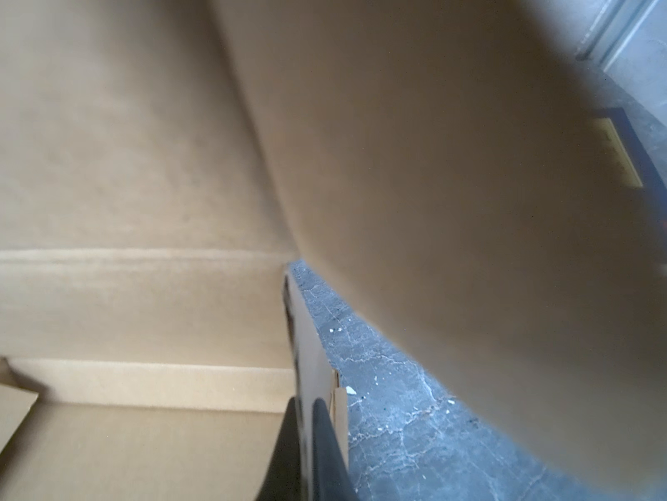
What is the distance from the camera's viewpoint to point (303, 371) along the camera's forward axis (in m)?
0.076

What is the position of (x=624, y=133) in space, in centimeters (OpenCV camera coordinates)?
(30.5, -11.5, 32.8)

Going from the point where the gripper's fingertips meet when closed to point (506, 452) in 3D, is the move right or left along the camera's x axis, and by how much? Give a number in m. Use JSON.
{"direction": "right", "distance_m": 0.128}

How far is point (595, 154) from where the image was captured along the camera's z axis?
0.316 meters

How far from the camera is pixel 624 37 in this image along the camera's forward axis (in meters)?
0.415

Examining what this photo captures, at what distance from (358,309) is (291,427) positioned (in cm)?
17.4

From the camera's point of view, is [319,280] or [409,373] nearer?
[409,373]

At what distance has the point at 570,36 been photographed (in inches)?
16.91

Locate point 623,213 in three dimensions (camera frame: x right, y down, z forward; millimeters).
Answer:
(259, -31, 279)

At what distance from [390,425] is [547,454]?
103 mm

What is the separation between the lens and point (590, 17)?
1.360 feet

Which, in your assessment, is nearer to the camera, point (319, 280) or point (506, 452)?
point (506, 452)

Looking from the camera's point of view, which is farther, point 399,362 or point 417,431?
point 399,362

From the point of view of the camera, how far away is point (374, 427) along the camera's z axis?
0.212 m

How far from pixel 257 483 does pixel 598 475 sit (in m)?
0.227

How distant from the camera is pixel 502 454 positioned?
0.670 feet

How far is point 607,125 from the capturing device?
33.5cm

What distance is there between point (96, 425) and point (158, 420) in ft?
0.149

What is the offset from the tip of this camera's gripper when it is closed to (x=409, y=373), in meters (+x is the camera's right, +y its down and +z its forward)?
(0.069, 0.041, 0.136)

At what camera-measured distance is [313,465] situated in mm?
65

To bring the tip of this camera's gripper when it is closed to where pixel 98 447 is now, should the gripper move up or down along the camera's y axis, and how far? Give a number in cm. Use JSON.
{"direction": "down", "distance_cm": 8.4}

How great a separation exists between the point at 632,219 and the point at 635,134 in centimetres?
11.3

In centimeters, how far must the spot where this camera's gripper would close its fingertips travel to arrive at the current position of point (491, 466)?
18.0

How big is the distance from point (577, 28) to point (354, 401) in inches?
21.55

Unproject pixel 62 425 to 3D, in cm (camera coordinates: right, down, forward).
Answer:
(-20.4, 12.3, 19.2)
